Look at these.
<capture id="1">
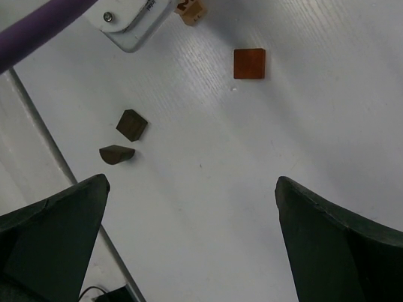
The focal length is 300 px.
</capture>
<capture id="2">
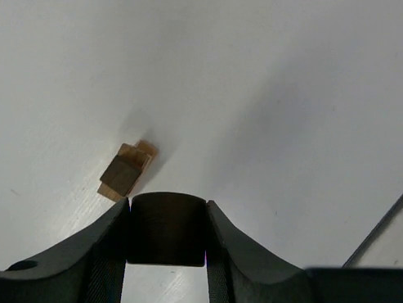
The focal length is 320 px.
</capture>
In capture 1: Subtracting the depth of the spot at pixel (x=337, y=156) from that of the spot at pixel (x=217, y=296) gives 9.3 centimeters.
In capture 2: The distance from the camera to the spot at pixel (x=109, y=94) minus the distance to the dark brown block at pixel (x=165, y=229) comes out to 26.2 centimeters.
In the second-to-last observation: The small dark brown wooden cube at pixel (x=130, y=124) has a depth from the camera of 36.7 centimeters.
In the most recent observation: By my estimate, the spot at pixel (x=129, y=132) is 39.2 centimeters from the camera.
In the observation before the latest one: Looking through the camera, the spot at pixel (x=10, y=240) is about 7.6 centimeters away.
